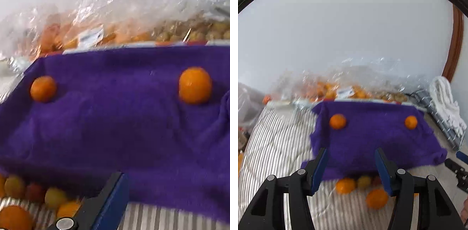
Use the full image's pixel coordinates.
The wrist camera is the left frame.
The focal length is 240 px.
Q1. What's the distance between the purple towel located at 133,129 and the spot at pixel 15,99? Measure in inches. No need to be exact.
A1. 8

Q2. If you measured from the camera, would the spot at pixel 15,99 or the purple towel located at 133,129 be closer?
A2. purple towel located at 133,129

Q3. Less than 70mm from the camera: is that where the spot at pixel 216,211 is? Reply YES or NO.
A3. NO.

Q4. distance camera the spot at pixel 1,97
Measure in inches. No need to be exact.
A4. 17

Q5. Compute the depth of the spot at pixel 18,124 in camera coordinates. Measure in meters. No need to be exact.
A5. 0.34

